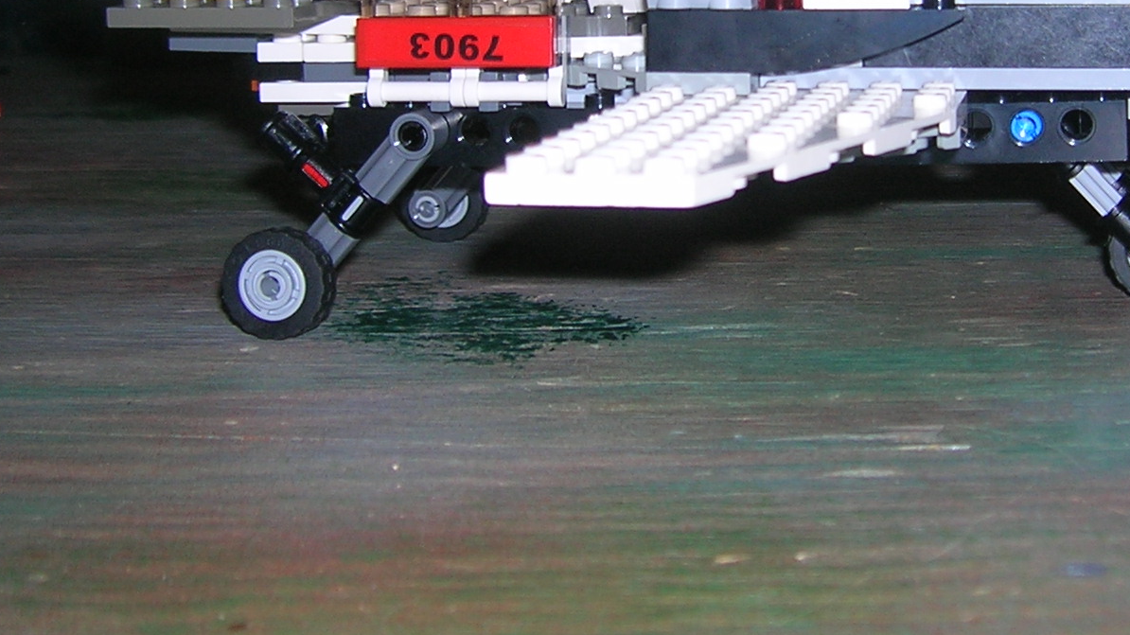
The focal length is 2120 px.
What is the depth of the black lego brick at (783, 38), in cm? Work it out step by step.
Edges: (647, 20), (962, 20)
Physical size ≈ 4.8 cm
Size in pixels = 962 - 647 = 315 px
Depth = focal length × physical size / size in pixels = 2120 × 4.8 / 315 = 32.3 cm
